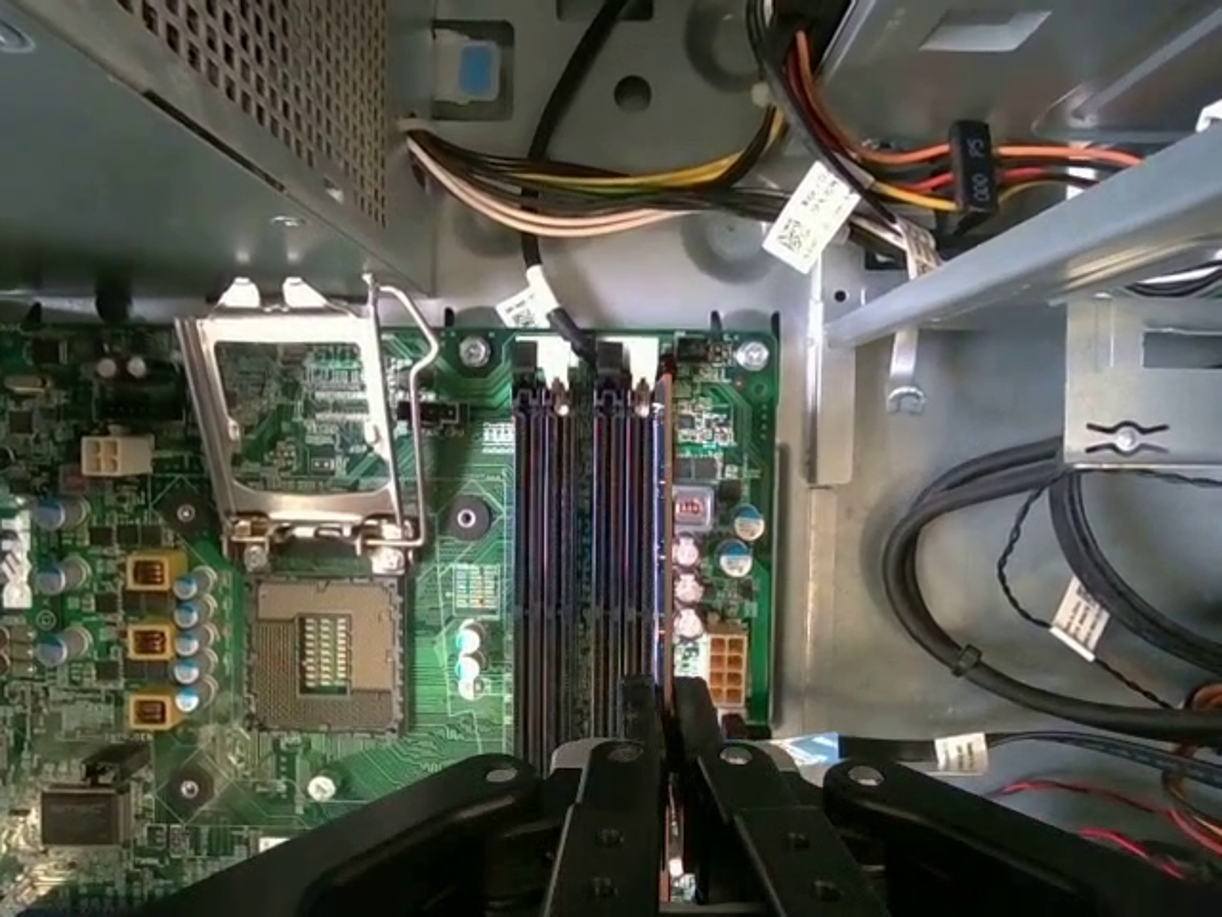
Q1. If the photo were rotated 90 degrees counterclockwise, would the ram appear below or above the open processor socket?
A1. Above.

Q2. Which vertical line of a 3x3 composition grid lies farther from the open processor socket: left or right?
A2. Right.

